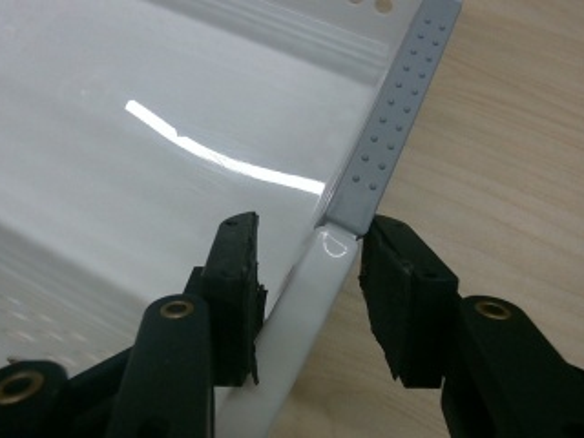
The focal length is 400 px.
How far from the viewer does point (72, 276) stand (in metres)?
0.167

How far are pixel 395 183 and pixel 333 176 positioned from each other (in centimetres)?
2.9

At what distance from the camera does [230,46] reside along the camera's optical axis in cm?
21.1

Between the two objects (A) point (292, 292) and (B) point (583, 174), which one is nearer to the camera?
(A) point (292, 292)

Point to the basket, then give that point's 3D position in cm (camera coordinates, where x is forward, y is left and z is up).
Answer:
[72,137], at (19.0, 10.8, 4.0)

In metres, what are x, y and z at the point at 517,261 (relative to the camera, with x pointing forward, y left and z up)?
(0.174, -0.097, -0.018)

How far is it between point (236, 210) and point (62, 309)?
3.30 inches

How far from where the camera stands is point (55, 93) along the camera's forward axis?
0.652 feet

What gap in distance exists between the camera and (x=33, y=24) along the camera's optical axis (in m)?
0.215

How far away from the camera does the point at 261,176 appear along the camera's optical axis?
0.186 meters

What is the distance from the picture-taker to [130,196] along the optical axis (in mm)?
180

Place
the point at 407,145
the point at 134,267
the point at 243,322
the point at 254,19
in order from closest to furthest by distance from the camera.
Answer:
the point at 243,322, the point at 134,267, the point at 407,145, the point at 254,19

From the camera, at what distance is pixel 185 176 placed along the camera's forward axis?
0.184 metres

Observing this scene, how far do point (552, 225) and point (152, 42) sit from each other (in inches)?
8.55

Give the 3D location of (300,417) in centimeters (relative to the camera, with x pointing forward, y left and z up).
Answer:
(15.2, -0.3, -7.6)

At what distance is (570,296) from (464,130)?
86 mm

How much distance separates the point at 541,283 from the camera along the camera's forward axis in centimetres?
17.1

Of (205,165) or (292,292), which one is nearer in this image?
(292,292)
